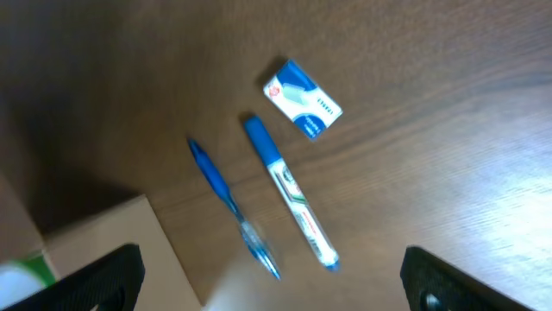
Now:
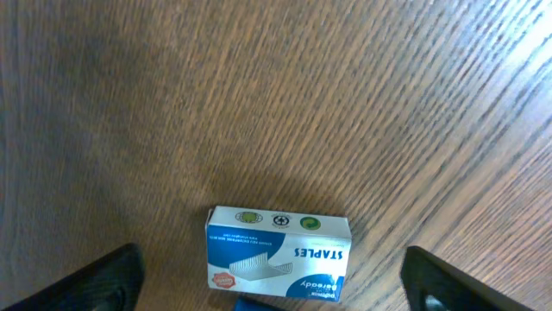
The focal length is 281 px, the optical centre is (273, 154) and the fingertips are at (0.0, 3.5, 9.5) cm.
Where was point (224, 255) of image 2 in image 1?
[286, 76]
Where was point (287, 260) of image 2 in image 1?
[310, 99]
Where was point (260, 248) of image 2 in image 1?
[303, 84]
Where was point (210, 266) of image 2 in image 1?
[274, 78]
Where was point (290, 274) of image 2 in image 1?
[305, 107]
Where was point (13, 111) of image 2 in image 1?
out of view
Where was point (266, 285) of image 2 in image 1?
[290, 106]
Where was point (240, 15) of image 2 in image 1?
out of view
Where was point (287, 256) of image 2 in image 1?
[311, 96]
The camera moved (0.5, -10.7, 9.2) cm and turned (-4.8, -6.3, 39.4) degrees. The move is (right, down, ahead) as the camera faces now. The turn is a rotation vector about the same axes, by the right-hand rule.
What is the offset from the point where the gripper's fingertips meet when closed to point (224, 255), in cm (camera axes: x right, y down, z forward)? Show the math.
Same point in image 1: (286, 76)
Lens distortion: small
With the camera's turn undone = (286, 76) rotated by (4.8, 6.3, -39.4) degrees = (253, 51)
Disparity in y = 51 − 255 = -204 px
Pixels from centre = 51 − 154 = -103 px
Depth = (focal length × move down − pixels from centre × move ahead) / disparity = (281 × (-10.7) − (-103) × 9.2) / (-204) = (-3006.7 − (-947.6)) / (-204) = -2059.1 / (-204) = 10.1 cm
Right of the camera = (x − centre x) × depth / focal length = (224 − 273) × 10.1 / 281 = -1.8 cm
Down from the camera = (y − centre y) × depth / focal length = (255 − 154) × 10.1 / 281 = 3.6 cm
Offset = (right, down, depth) − fingertips = (-1.8, 3.6, 10.1) − (0.0, 3.5, 9.5) = (-1.8, 0.1, 0.6) cm
Would the fingertips close on that exact spot? yes
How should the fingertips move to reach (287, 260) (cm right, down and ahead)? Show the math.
Same point in image 1: (310, 99)
Lens distortion: small
With the camera's turn undone = (310, 99) rotated by (4.8, 6.3, -39.4) degrees = (288, 53)
Disparity in y = 53 − 260 = -207 px
Pixels from centre = 53 − 154 = -101 px
Depth = (focal length × move down − pixels from centre × move ahead) / disparity = (281 × (-10.7) − (-101) × 9.2) / (-207) = (-3006.7 − (-929.2)) / (-207) = -2077.5 / (-207) = 10.0 cm
Right of the camera = (x − centre x) × depth / focal length = (287 − 273) × 10.0 / 281 = 0.5 cm
Down from the camera = (y − centre y) × depth / focal length = (260 − 154) × 10.0 / 281 = 3.8 cm
Offset = (right, down, depth) − fingertips = (0.5, 3.8, 10.0) − (0.0, 3.5, 9.5) = (0.5, 0.3, 0.5) cm
Would the fingertips close on that exact spot? yes
